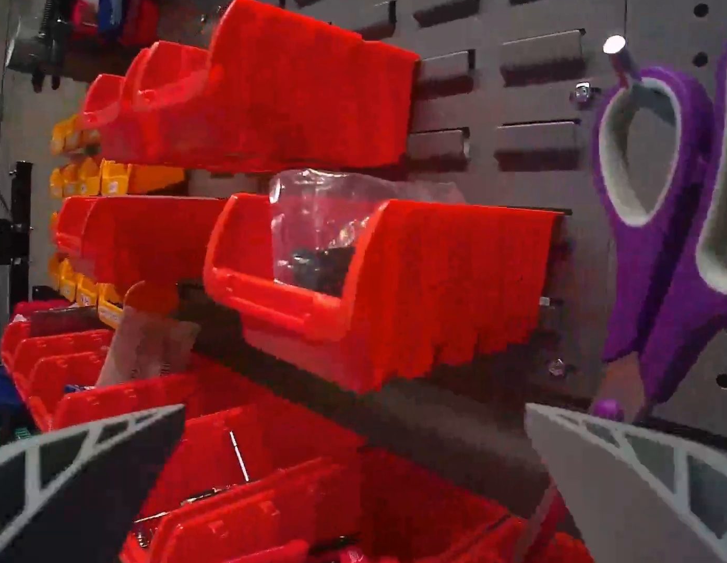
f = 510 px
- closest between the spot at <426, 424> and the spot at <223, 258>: The spot at <223, 258>.
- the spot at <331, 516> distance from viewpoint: 0.302 meters.
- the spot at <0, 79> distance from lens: 2.004 meters.
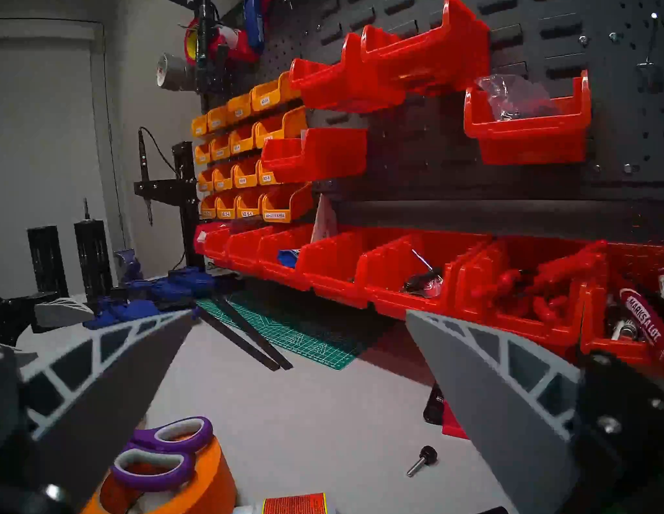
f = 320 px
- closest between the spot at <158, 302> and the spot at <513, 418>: The spot at <513, 418>.
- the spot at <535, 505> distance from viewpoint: 0.057 meters.
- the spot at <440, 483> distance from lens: 0.245 meters.
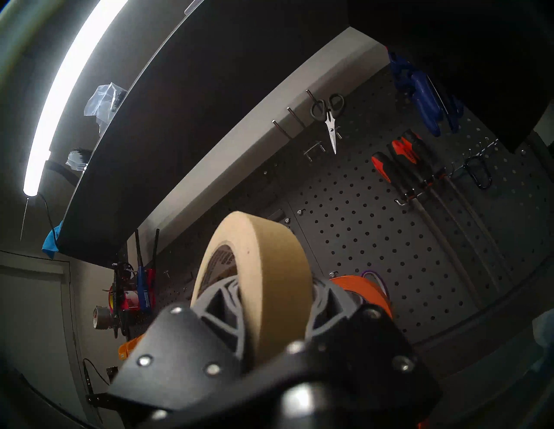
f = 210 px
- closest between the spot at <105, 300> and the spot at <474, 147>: The spot at <474, 147>.
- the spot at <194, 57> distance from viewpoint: 0.434 meters.
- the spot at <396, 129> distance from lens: 0.391 meters.
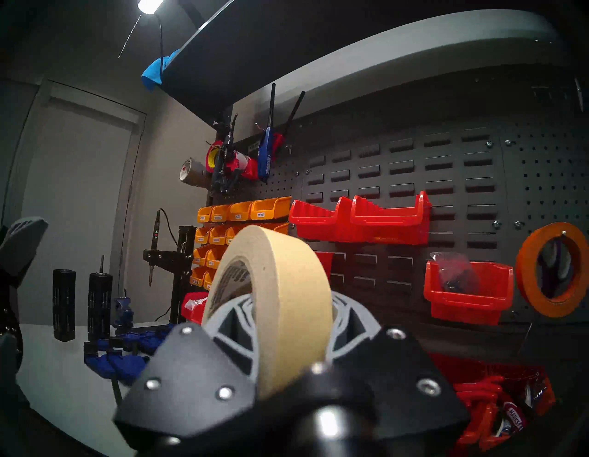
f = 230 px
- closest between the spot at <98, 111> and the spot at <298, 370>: The spot at <298, 370>.
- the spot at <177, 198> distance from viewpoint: 1.418 meters.
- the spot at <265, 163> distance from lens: 0.575 meters.
